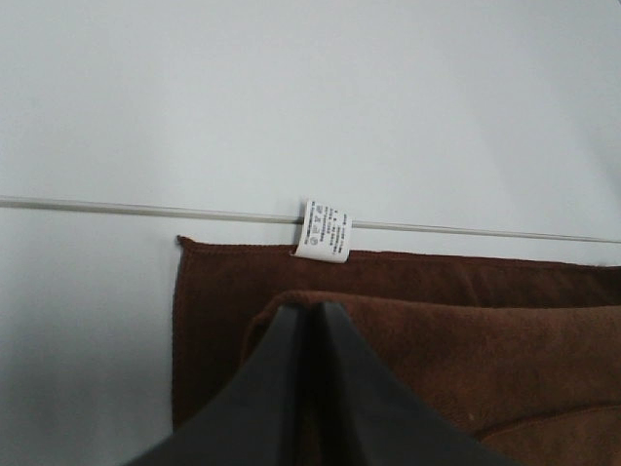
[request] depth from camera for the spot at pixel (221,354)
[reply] 0.194 m
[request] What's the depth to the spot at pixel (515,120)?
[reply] 0.405 m
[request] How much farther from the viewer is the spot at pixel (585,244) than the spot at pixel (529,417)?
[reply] 0.136 m
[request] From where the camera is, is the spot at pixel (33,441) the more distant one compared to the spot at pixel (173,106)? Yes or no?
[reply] No
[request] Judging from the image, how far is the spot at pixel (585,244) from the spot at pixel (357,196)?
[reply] 0.209 m
